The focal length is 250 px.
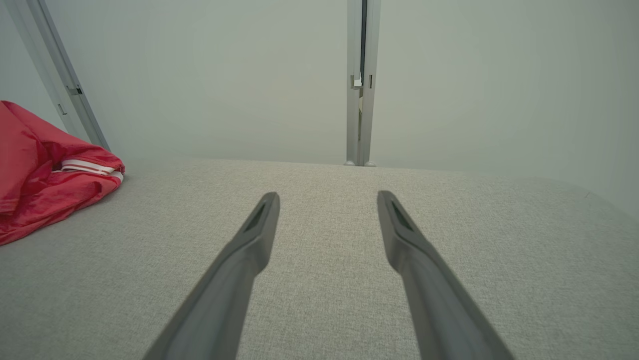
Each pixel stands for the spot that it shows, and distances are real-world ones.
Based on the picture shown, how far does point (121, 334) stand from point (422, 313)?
0.285 metres

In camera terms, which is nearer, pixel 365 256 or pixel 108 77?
pixel 365 256

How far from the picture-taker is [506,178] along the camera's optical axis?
17.41 inches

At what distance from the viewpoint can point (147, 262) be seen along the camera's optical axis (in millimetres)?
286

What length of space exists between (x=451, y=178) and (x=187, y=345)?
1.553ft

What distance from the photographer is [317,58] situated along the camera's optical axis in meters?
0.680

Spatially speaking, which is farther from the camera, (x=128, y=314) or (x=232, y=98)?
(x=232, y=98)

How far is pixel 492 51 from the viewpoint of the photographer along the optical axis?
1.961ft

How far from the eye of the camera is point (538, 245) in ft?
0.956

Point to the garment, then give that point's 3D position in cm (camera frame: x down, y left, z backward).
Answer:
(45, 170), at (-1.5, 46.5, -39.4)

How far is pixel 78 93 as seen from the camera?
841 mm

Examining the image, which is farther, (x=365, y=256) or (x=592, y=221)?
(x=592, y=221)

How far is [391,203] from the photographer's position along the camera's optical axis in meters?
0.098

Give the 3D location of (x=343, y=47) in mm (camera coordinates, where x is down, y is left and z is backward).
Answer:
(-353, -64, -656)

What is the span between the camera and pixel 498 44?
23.14 inches

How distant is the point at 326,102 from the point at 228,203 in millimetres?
471

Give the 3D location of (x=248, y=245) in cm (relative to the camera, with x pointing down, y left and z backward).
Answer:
(2.2, 2.3, -8.0)

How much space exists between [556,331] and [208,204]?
1.408ft
